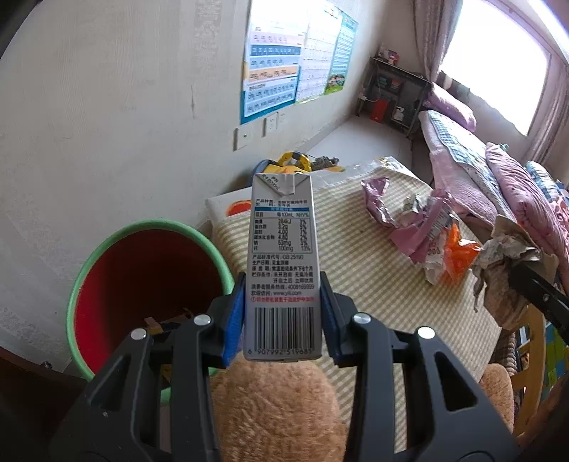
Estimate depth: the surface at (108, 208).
38.7cm.

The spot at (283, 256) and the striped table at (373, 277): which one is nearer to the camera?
The spot at (283, 256).

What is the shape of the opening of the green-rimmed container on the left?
Round, approximately circular.

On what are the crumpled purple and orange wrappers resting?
The crumpled wrappers are resting on the light striped surface.

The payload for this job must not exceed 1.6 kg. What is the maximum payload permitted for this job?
The maximum permitted payload is 1.6 kg.

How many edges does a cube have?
A cube has twelve edges.

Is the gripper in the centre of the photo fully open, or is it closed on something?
The central gripper is closed on an upright grey object bearing printed text.

